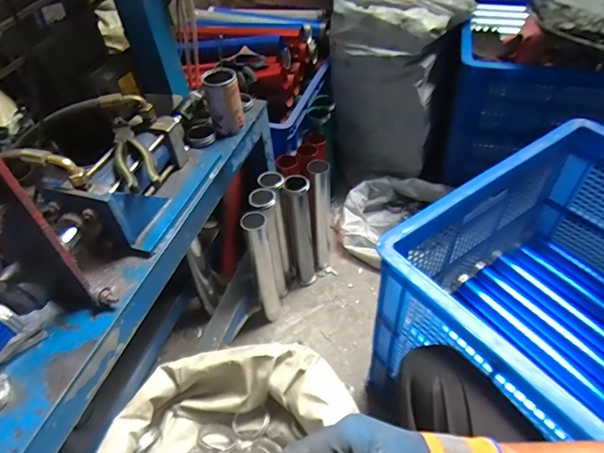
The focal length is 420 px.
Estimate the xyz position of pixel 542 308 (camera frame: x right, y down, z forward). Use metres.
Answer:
(0.494, 0.168, 0.860)

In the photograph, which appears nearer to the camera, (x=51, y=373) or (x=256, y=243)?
(x=51, y=373)

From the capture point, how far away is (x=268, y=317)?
3.643 ft

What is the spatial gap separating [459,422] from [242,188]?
0.734 meters

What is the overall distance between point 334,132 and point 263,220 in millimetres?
550

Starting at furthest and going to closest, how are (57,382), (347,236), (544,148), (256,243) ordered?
(347,236)
(256,243)
(544,148)
(57,382)

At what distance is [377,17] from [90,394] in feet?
3.430

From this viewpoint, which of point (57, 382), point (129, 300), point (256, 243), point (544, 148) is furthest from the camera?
point (256, 243)

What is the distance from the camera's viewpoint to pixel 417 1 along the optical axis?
108.6 centimetres

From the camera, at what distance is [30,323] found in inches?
22.04

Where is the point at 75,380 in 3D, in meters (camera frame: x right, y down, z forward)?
(-0.275, 0.187, 0.509)

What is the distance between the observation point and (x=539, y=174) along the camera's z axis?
85.2cm

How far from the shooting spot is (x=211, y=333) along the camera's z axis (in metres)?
0.909

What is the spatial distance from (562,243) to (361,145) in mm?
627

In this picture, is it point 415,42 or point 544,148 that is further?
point 415,42

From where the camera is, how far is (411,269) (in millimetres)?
599

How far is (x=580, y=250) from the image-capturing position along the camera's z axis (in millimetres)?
895

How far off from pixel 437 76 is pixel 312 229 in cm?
55.6

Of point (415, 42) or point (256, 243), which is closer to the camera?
point (256, 243)

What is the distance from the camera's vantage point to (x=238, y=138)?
0.826 meters

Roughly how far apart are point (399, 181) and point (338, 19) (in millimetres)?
492

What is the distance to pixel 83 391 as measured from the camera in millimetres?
522

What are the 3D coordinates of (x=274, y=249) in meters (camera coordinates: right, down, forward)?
(-0.067, 0.058, 1.033)
